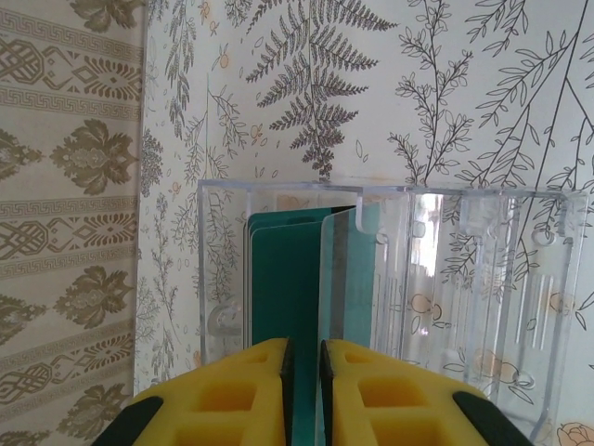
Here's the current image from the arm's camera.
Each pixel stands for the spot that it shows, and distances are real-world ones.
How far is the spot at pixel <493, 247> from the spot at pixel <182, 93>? Around 24.1 cm
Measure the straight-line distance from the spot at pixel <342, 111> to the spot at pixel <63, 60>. Around 24.7 cm
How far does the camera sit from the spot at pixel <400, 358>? Around 18.6 cm
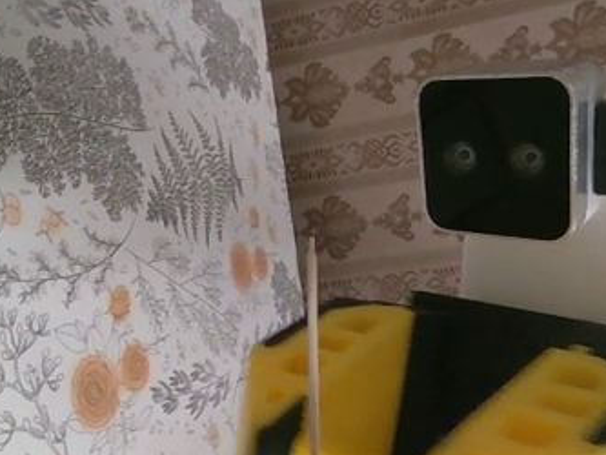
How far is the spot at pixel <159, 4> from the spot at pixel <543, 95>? Around 39.1 cm
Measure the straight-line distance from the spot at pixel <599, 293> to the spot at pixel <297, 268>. Around 55.0 cm
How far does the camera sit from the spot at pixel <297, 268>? Around 72.5 cm
